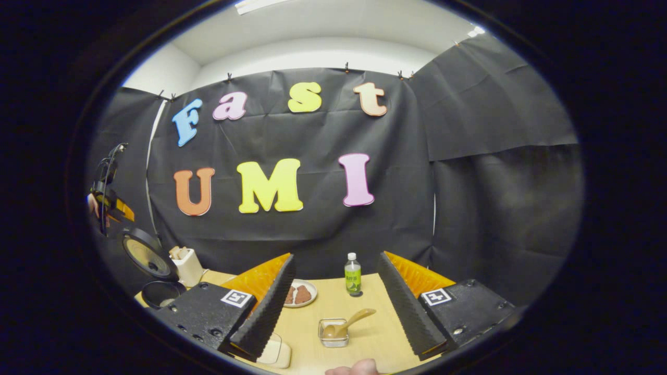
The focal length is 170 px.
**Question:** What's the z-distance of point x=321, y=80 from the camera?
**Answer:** 83.4 cm

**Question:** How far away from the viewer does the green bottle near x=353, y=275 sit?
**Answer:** 53.0 cm

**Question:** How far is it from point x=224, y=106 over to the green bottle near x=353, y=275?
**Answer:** 121.3 cm

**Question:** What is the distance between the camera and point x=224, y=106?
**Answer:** 72.5 cm

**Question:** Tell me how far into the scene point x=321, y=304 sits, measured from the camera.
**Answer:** 48.6 cm

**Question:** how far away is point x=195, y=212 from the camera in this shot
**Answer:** 70.3 cm

